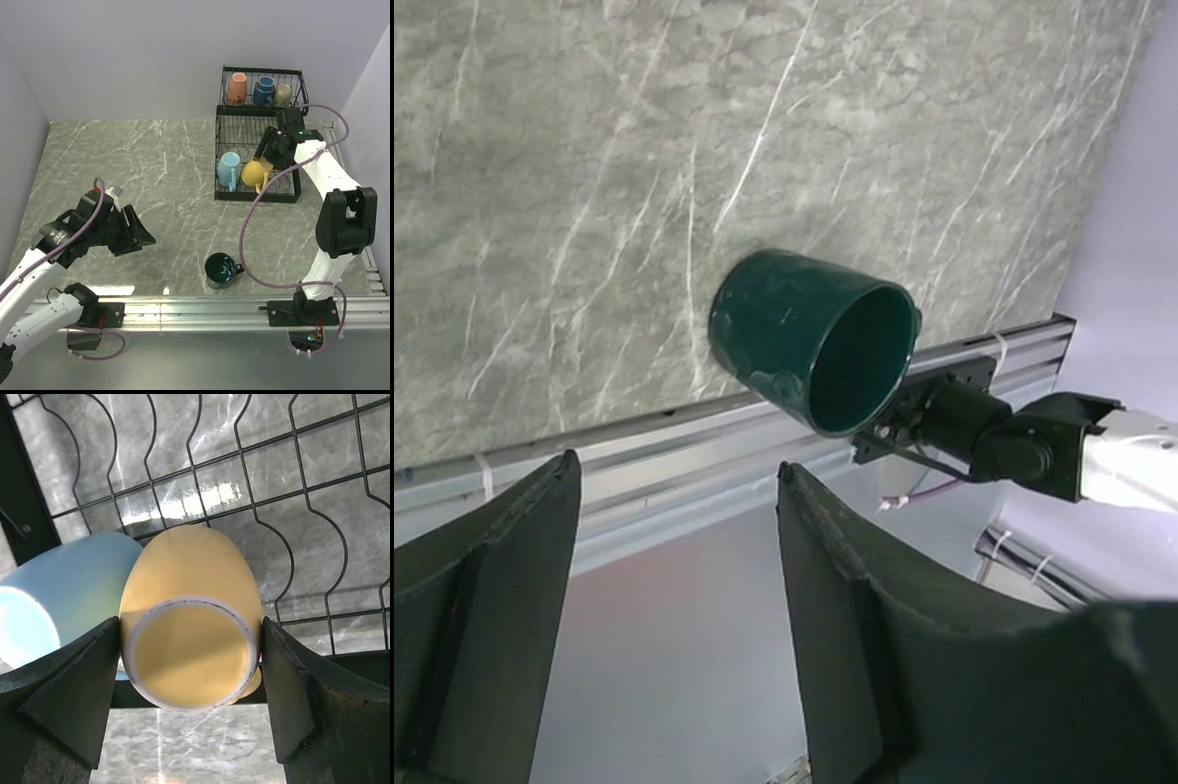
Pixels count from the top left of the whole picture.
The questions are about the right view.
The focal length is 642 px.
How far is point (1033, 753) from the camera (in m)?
0.043
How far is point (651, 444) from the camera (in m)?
0.387
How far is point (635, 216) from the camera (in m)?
0.314
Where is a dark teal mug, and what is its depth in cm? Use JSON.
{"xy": [813, 335], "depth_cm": 31.5}
